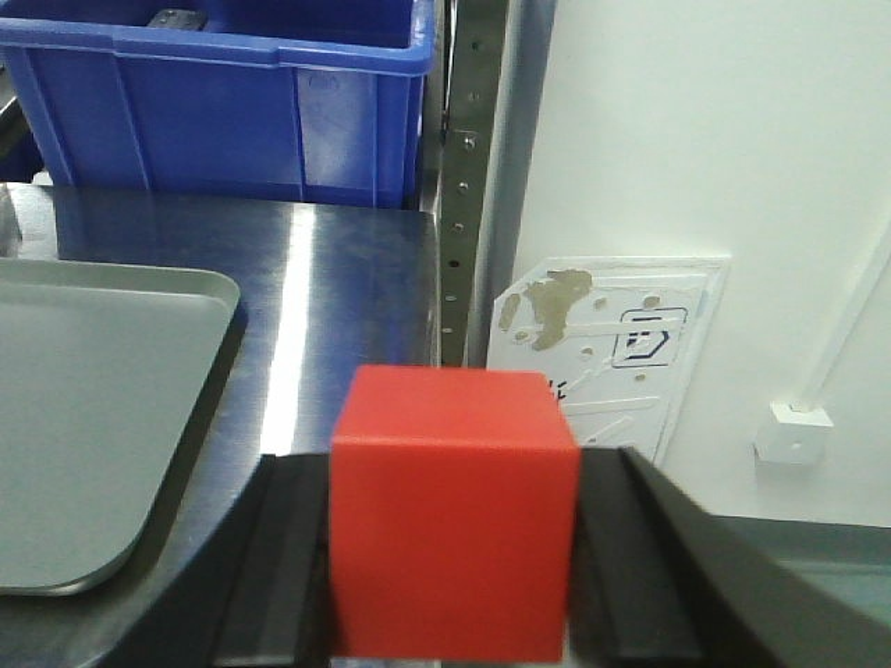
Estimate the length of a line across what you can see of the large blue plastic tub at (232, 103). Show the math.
Actual span: about 31.3 cm
Edges: (21, 103), (419, 103)
Span in the image = 419 - 21 = 398 px
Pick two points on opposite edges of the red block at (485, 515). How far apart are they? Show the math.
Actual span: about 3.2 cm
Edges: (330, 510), (572, 518)
Span in the image = sqrt((572 - 330)^2 + (518 - 510)^2) = 242 px
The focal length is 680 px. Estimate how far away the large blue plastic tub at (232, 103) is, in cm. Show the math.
Distance from the camera = focal length * actual span / span in the image = 680 * 31.3 / 398 = 53.5 cm
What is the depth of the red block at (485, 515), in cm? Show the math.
Distance from the camera = focal length * actual span / span in the image = 680 * 3.2 / 242 = 9.0 cm
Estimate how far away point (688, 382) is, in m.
1.015
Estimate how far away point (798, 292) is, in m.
0.927
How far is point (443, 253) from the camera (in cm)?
78.5
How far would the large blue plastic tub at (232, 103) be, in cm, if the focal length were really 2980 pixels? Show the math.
Distance from the camera = focal length * actual span / span in the image = 2980 * 31.3 / 398 = 234.4 cm
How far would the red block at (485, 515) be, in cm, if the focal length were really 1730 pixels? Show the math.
Distance from the camera = focal length * actual span / span in the image = 1730 * 3.2 / 242 = 22.9 cm
